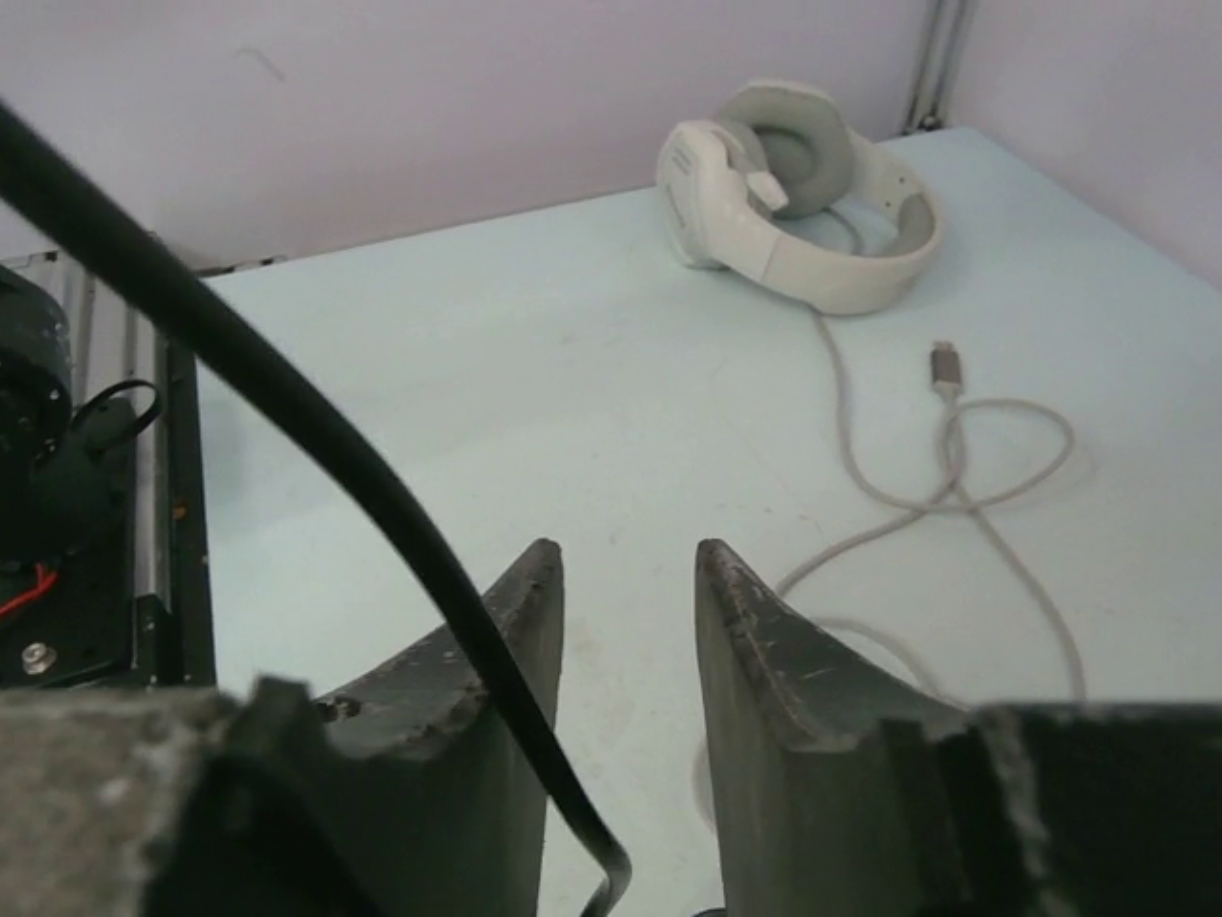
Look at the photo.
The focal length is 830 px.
The physical width of the white headphones comes out to 8 inches.
